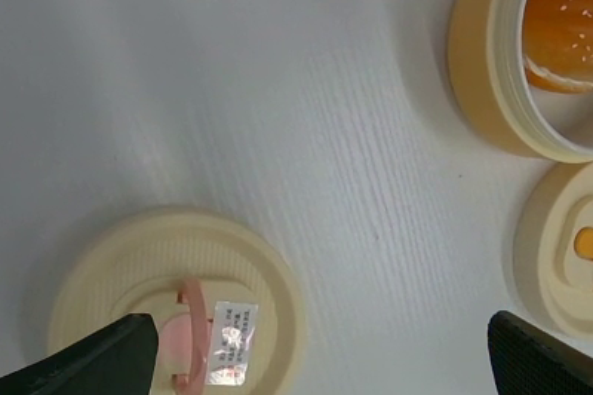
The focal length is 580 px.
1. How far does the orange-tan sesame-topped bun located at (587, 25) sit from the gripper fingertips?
~20.4 centimetres.
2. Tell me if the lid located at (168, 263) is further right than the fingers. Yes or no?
No.
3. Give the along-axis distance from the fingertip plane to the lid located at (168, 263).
~7.8 centimetres.
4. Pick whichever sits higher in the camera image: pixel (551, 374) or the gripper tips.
The gripper tips.
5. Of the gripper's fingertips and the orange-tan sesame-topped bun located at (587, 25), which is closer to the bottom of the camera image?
The gripper's fingertips.
